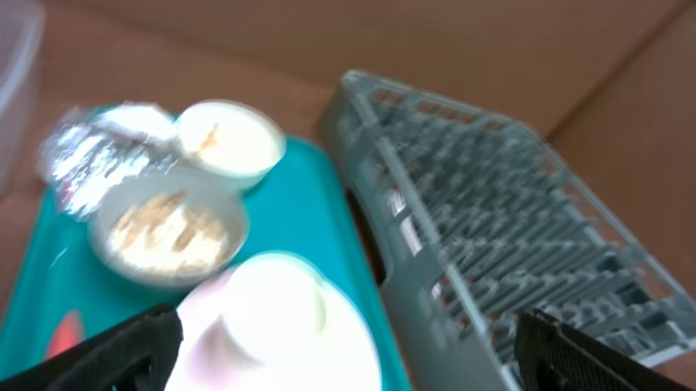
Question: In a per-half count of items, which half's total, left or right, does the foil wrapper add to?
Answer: left

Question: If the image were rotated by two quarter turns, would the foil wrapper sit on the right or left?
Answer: right

